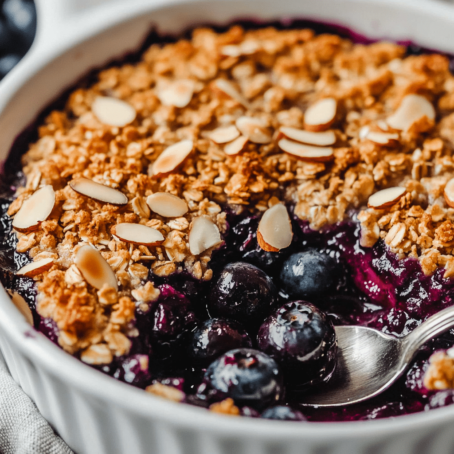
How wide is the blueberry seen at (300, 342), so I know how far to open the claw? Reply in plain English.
The physical width of the blueberry seen at (300, 342) comes out to 1.7 centimetres.
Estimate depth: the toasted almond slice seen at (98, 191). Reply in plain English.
From the viewpoint of this photo, the toasted almond slice seen at (98, 191) is 19.4 centimetres away.
